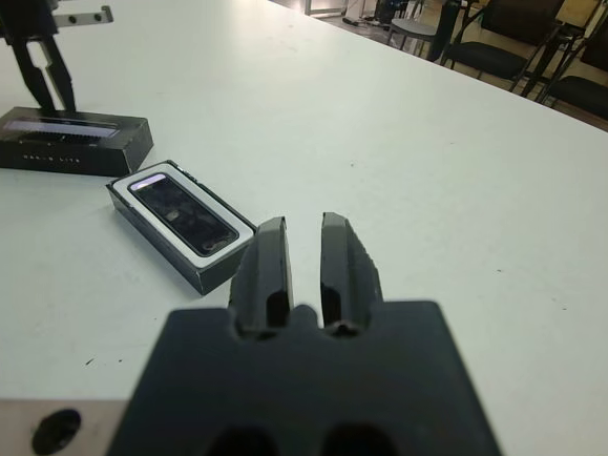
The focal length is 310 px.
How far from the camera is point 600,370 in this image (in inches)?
7.01

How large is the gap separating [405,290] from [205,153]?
213 mm

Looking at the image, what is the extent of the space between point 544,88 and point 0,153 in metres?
2.423

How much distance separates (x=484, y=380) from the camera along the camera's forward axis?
168 mm

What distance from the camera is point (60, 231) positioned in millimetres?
211

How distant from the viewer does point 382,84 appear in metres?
0.467

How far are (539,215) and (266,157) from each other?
0.258m

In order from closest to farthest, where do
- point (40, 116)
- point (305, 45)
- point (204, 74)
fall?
point (40, 116) → point (204, 74) → point (305, 45)

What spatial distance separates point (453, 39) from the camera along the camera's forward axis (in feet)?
6.897

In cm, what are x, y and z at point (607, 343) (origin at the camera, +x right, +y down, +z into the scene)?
(19.7, 7.5, 19.2)

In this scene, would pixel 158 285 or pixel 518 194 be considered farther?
pixel 518 194

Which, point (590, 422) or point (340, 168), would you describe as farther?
point (340, 168)

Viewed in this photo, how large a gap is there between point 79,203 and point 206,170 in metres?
0.096

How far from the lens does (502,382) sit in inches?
6.63

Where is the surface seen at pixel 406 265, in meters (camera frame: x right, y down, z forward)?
(0.074, 0.027, 0.223)

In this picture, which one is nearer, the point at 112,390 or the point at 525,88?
the point at 112,390

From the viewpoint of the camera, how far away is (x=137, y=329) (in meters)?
0.169

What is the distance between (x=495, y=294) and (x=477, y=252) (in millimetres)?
39

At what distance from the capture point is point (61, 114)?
0.878 feet

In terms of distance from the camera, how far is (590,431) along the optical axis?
0.502ft

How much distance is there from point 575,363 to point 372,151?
238 mm

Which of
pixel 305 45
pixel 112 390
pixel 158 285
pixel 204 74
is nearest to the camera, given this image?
pixel 112 390

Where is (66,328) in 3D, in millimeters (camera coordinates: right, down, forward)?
(-126, 53, 165)
